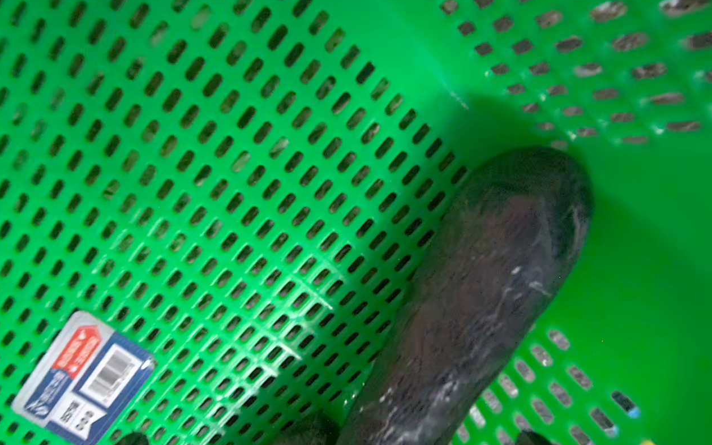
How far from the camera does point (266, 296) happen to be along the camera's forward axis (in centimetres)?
14.3

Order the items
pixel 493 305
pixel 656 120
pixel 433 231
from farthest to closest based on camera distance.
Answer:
1. pixel 433 231
2. pixel 493 305
3. pixel 656 120

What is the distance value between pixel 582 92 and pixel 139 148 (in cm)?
13.3

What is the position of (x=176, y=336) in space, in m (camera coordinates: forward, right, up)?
(0.143, -0.071, -0.042)

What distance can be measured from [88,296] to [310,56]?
115mm

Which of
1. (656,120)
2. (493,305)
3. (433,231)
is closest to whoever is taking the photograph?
(656,120)

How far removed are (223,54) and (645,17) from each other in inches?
4.22

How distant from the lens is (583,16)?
8.9 cm

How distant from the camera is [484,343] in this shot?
11.9 cm

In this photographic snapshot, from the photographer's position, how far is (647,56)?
86mm

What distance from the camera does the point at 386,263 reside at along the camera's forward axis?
14.6 cm

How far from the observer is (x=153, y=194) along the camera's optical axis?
12.8cm

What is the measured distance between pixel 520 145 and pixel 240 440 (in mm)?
156

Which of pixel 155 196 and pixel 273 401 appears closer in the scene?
pixel 155 196

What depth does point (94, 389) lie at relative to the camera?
14.3 cm

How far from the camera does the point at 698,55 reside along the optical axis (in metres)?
0.078

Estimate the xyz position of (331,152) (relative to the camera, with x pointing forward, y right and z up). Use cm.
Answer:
(13.5, -0.9, 2.3)

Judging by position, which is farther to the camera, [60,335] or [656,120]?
[60,335]

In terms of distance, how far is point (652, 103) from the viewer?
9.3 cm

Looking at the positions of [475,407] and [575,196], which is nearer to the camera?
[575,196]

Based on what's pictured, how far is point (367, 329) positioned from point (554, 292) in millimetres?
68

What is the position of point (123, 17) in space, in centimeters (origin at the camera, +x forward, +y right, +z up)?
(11.2, -7.1, 5.8)

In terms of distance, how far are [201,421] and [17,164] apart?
0.113m
